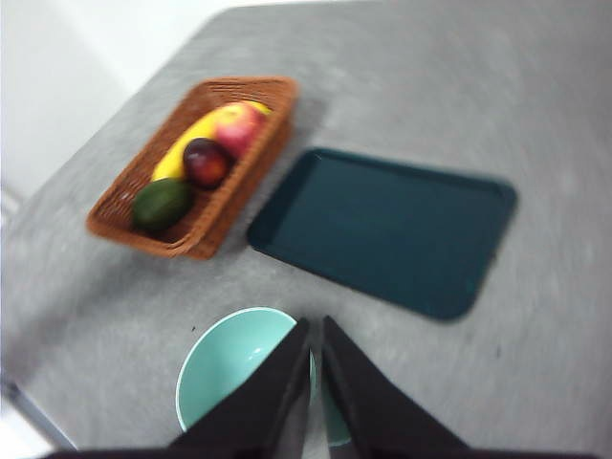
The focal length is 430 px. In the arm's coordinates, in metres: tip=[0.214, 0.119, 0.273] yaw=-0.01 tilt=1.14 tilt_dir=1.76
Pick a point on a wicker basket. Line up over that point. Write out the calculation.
Wicker basket: at (215, 230)
Going straight down, the gripper lands: below the picture
Gap right in the picture: about -0.207 m
Gap up in the picture: about 0.271 m
Picture right, in the arm's axes = (cos(yaw), sin(yaw)) = (cos(-0.01), sin(-0.01)) = (1.000, -0.010)
Picture up, in the arm's axes = (-sin(yaw), cos(yaw)) = (0.010, 1.000)
Move = gap right * picture right + gap up * picture up = -0.207 * (1.000, -0.010) + 0.271 * (0.010, 1.000) = (-0.204, 0.273) m
New position = tip + move = (0.214, 0.119) + (-0.204, 0.273) = (0.010, 0.392) m
Distance to move = sqrt((-0.204)^2 + 0.273^2) = 0.341 m
Lined up to begin with (within 0.02 m)? 0.341 >= 0.02, so no
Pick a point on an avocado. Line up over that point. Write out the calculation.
Avocado: at (161, 203)
Going straight down, the gripper lands: below the picture
Gap right in the picture: about -0.272 m
Gap up in the picture: about 0.312 m
Picture right, in the arm's axes = (cos(yaw), sin(yaw)) = (cos(-0.01), sin(-0.01)) = (1.000, -0.010)
Picture up, in the arm's axes = (-sin(yaw), cos(yaw)) = (0.010, 1.000)
Move = gap right * picture right + gap up * picture up = -0.272 * (1.000, -0.010) + 0.312 * (0.010, 1.000) = (-0.269, 0.315) m
New position = tip + move = (0.214, 0.119) + (-0.269, 0.315) = (-0.055, 0.434) m
Distance to move = sqrt((-0.269)^2 + 0.315^2) = 0.414 m
Lined up to begin with (within 0.02 m)? 0.414 >= 0.02, so no
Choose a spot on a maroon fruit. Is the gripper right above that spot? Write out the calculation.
Maroon fruit: at (206, 161)
Going straight down, the gripper lands: below the picture
Gap right in the picture: about -0.214 m
Gap up in the picture: about 0.358 m
Picture right, in the arm's axes = (cos(yaw), sin(yaw)) = (cos(-0.01), sin(-0.01)) = (1.000, -0.010)
Picture up, in the arm's axes = (-sin(yaw), cos(yaw)) = (0.010, 1.000)
Move = gap right * picture right + gap up * picture up = -0.214 * (1.000, -0.010) + 0.358 * (0.010, 1.000) = (-0.210, 0.360) m
New position = tip + move = (0.214, 0.119) + (-0.210, 0.360) = (0.004, 0.479) m
Distance to move = sqrt((-0.210)^2 + 0.360^2) = 0.417 m
Lined up (within 0.02 m)? 0.417 >= 0.02, so no
